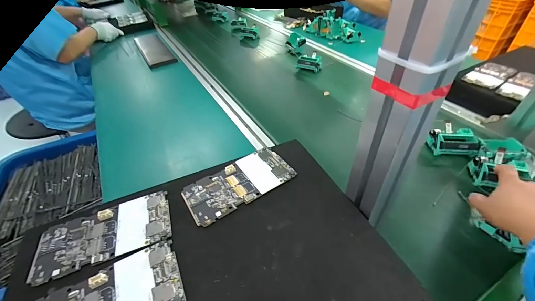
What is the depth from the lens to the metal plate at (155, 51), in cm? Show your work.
Edge pixels: (133, 38), (177, 61)
Actual span across the line of sight ≈ 20.1 cm
Span in pixels = √((177 − 133)² + (61 − 38)²) = 50 px
Focal length ≈ 250 px
Depth = focal length × actual span / span in pixels = 250 × 20.1 / 50 = 100.5 cm
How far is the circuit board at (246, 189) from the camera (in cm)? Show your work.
Edge pixels: (189, 210), (285, 161)
Actual span across the line of sight ≈ 13.3 cm
Span in pixels = √((285 − 189)² + (210 − 161)²) = 108 px
Depth = focal length × actual span / span in pixels = 250 × 13.3 / 108 = 30.8 cm
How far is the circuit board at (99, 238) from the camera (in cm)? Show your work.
Edge pixels: (32, 262), (169, 213)
Actual span across the line of sight ≈ 15.5 cm
Span in pixels = √((169 − 32)² + (262 − 213)²) = 145 px
Depth = focal length × actual span / span in pixels = 250 × 15.5 / 145 = 26.7 cm
